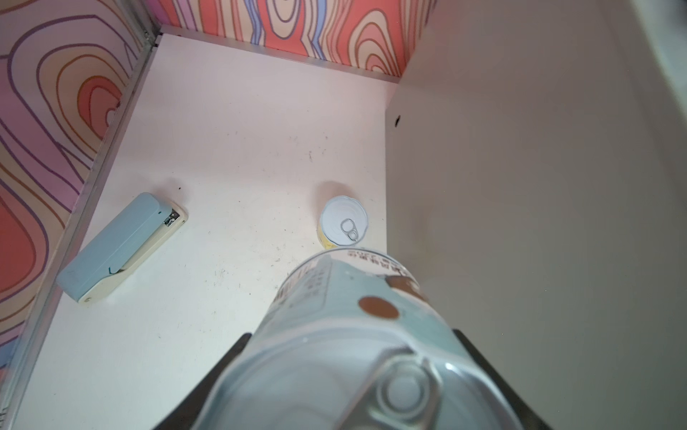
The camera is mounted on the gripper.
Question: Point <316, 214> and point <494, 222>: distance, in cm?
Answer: 28.5cm

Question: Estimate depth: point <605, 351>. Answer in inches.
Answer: 4.6in

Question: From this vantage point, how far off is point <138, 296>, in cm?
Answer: 33.7cm

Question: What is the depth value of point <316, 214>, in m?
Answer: 0.420m

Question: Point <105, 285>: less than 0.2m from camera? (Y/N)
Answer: N

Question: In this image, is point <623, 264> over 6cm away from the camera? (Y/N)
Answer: Y

